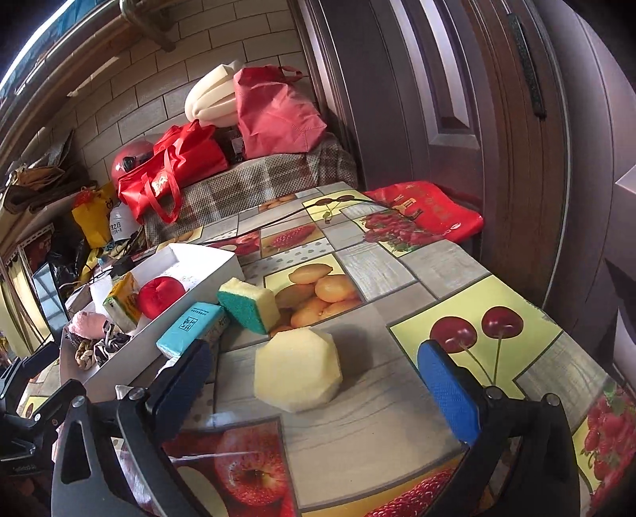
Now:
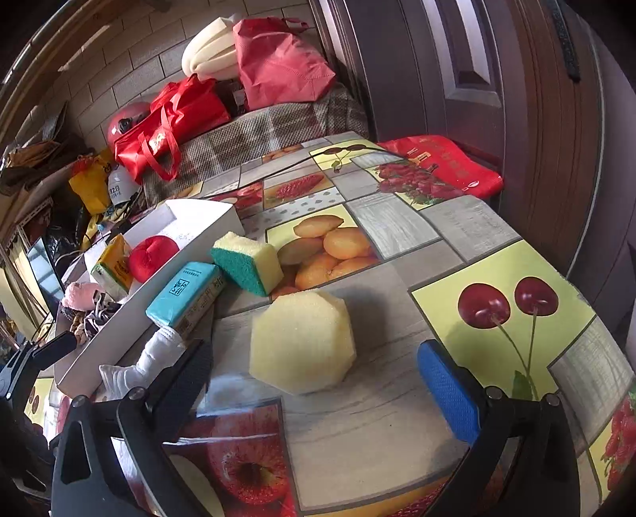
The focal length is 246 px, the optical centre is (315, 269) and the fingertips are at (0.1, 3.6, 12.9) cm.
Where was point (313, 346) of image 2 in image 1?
[307, 371]
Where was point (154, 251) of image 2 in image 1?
[163, 290]
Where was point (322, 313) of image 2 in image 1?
[315, 345]
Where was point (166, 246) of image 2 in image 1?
[174, 286]
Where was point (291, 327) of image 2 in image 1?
[288, 356]
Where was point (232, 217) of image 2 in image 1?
[234, 264]
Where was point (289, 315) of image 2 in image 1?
[287, 347]
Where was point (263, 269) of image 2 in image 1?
[264, 310]
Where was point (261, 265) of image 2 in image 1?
[262, 307]
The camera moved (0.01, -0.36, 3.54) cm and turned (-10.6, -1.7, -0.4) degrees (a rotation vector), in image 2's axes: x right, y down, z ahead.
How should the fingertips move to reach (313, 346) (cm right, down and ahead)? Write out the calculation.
Same point in image 1: (307, 371)
Lens distortion: too large to triangulate
Depth by eye: about 12.7 cm
Right of the camera = (x - centre x) * depth / focal length = (313 - 315) * 12.7 / 246 = -0.1 cm
Down from the camera = (y - centre y) * depth / focal length = (346 - 269) * 12.7 / 246 = 4.0 cm
From the fingertips = (right, down, depth) - fingertips = (-0.1, 4.0, 12.7) - (0.1, 3.6, 12.9) = (-0.2, 0.4, -0.2) cm
Between the fingers? yes
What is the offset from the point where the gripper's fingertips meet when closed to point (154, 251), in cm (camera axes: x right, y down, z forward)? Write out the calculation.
Same point in image 1: (163, 290)
Lens distortion: too large to triangulate
Depth by eye: about 23.3 cm
Right of the camera: about -18.1 cm
Down from the camera: about -2.1 cm
From the fingertips = (right, down, depth) - fingertips = (-18.1, -2.1, 23.3) - (0.1, 3.6, 12.9) = (-18.2, -5.7, 10.4) cm
Between the fingers? no
